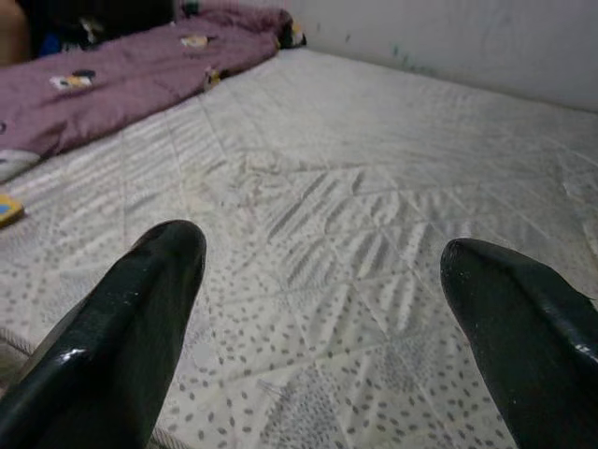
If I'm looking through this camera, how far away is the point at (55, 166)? Around 68.2 centimetres.
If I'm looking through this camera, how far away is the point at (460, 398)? Around 40.5 centimetres.
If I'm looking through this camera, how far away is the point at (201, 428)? Around 35.9 centimetres.
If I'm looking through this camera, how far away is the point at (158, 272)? Around 7.2 centimetres.
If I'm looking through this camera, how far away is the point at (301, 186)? Around 70.1 centimetres.
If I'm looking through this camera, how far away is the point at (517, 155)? Around 89.6 centimetres.
